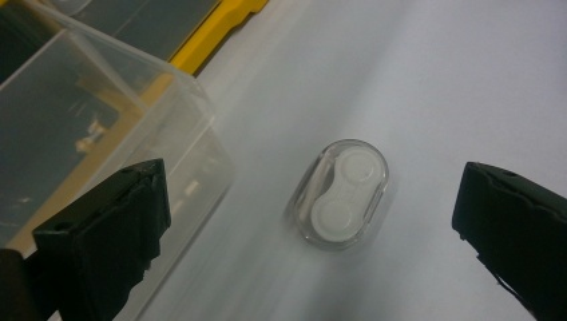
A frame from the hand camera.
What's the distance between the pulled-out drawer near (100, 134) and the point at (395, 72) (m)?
Approximately 0.205 meters.

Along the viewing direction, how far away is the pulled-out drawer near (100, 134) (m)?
I'd estimate 0.188 meters.

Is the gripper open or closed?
The gripper is open.

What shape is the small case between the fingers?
It is an oval with rounded ends.

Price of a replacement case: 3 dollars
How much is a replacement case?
3 dollars

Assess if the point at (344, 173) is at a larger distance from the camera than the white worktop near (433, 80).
no

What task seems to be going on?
Picking up a small case

